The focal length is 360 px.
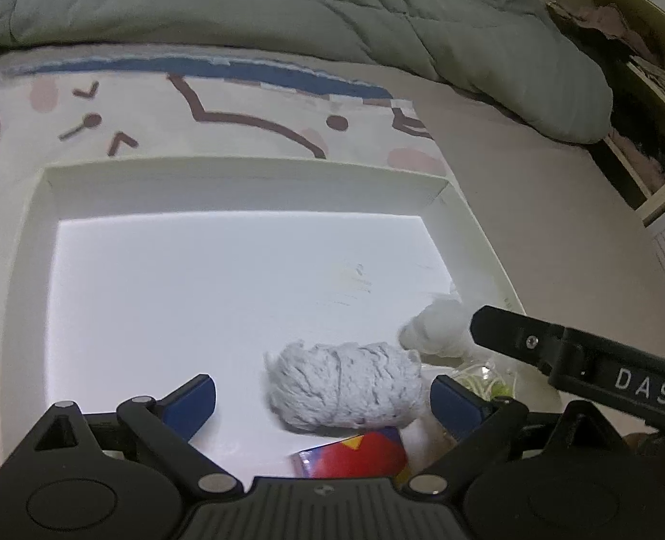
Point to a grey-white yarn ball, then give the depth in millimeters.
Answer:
(347, 387), 165 millimeters

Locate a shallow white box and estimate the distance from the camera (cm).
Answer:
[27, 243], 14.0 cm

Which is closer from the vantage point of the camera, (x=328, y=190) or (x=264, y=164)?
(x=264, y=164)

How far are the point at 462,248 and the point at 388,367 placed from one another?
158 millimetres

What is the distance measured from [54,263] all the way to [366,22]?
54.6cm

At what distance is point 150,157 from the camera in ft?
0.632

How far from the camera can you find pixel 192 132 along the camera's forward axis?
0.883ft

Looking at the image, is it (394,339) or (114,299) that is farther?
(394,339)

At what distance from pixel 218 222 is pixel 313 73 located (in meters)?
0.284

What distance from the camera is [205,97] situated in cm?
28.8

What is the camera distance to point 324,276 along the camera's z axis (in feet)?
0.815

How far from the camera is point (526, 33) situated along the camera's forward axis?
65.4 cm

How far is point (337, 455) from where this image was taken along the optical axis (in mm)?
163

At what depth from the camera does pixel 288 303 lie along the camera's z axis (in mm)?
227

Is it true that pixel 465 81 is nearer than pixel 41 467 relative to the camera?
No

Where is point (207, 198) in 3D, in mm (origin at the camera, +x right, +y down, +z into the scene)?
(-86, -50, 233)

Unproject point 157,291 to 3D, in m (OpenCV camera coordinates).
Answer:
(-0.105, 0.012, 0.197)

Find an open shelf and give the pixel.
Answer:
[649, 105]

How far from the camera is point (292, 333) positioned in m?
0.215

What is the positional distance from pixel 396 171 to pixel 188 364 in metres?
0.207
